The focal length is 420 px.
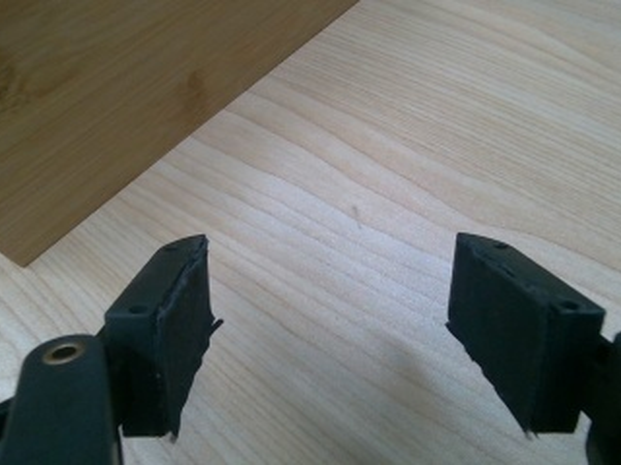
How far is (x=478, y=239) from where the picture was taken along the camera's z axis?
8.9 cm

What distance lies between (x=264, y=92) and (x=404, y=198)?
0.077 m

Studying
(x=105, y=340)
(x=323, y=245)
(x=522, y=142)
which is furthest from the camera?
(x=522, y=142)

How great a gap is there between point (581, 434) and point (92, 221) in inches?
6.08

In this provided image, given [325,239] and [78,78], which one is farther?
[325,239]

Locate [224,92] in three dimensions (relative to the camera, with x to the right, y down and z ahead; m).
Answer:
(-0.035, -0.057, 0.169)

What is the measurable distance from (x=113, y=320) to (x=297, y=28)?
16.1cm

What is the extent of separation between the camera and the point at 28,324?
5.00 inches

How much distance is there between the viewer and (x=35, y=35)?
10.2 centimetres

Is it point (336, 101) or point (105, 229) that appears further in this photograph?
point (336, 101)

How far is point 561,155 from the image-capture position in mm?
159

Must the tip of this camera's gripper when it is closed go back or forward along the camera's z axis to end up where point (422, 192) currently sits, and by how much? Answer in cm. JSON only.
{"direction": "forward", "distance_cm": 3.8}

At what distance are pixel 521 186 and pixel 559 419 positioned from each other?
0.101 meters

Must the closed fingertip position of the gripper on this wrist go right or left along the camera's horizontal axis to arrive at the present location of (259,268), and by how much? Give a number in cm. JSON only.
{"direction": "left", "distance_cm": 2.1}

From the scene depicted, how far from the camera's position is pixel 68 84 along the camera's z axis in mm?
116

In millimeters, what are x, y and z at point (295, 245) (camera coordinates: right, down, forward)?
(-5, 4, 141)

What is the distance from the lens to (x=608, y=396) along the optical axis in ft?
0.207

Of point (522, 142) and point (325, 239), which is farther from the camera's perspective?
point (522, 142)

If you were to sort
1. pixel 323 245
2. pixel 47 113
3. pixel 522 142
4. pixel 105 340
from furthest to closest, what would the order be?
pixel 522 142 → pixel 323 245 → pixel 47 113 → pixel 105 340

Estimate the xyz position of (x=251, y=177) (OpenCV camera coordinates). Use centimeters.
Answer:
(-2.2, -2.0, 15.6)

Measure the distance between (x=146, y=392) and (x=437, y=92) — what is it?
6.32 inches

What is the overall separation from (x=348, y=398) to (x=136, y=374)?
69 mm

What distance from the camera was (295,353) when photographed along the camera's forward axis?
0.123 meters

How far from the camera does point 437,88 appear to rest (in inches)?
7.02

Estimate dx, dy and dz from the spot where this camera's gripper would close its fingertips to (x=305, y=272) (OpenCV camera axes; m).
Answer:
(-0.006, 0.006, 0.023)

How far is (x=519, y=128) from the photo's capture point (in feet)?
0.544

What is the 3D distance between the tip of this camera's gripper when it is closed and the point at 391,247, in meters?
0.035
